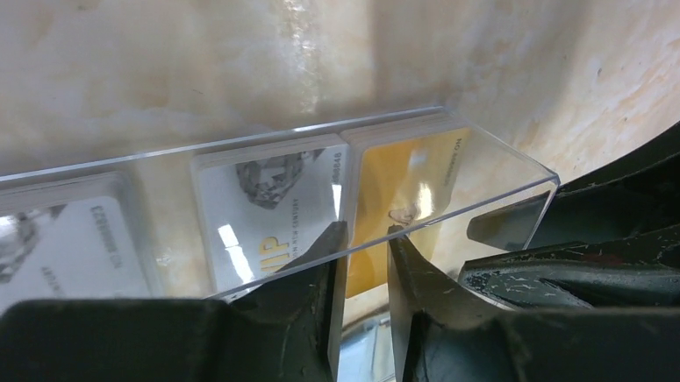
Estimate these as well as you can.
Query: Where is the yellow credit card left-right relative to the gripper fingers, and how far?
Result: 0.019 metres to the right to line up with the yellow credit card.
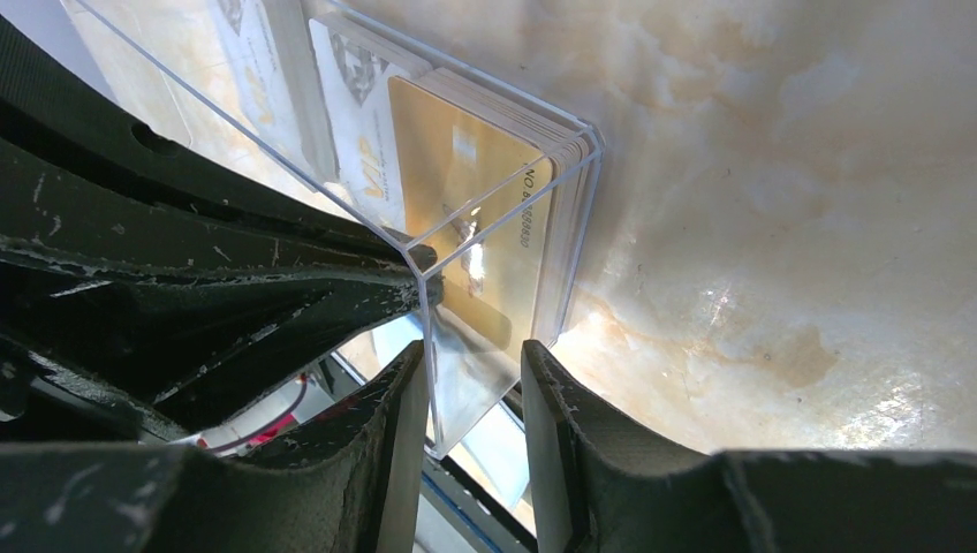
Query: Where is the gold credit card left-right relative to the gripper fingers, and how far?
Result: 0.004 metres to the left to line up with the gold credit card.
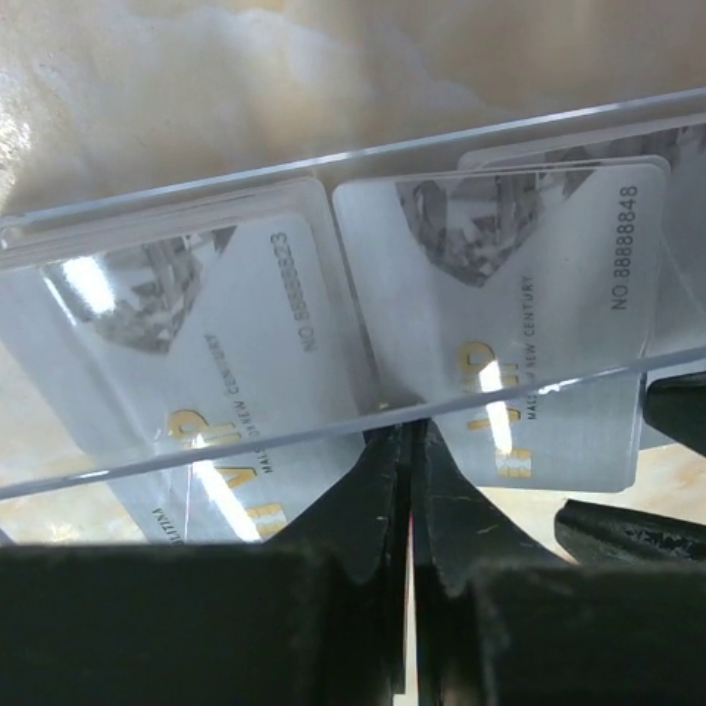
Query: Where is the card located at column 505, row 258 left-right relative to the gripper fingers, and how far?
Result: 0.017 metres to the right to line up with the card located at column 505, row 258.
